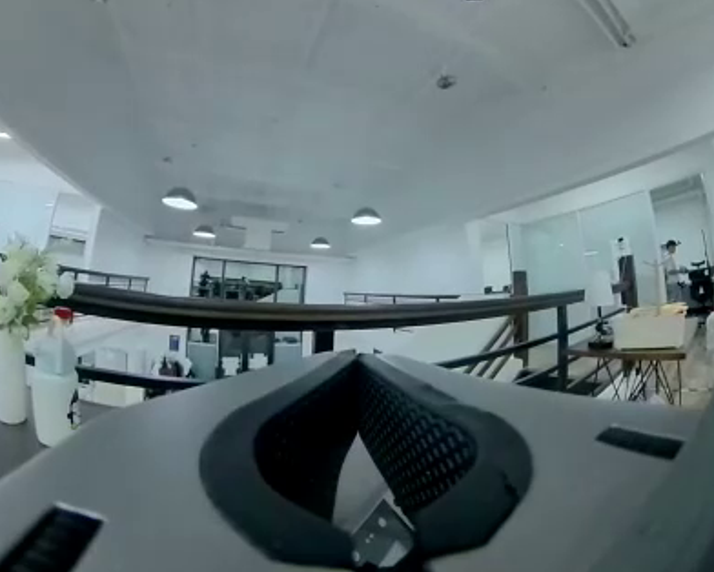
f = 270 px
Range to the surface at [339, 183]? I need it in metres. It's 5.33 metres away.
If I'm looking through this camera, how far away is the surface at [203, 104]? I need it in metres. Maybe 2.91 metres.
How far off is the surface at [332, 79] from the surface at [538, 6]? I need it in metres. Straight line: 2.40 metres.
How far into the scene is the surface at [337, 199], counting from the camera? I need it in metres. I'd estimate 6.01 metres.
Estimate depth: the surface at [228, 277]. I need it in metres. Maybe 6.78 metres.
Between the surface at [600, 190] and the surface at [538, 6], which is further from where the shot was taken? The surface at [600, 190] is more distant.
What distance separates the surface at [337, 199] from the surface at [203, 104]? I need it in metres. Close to 3.56 metres.
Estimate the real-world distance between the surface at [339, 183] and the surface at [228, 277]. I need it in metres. Estimated: 3.80 metres.
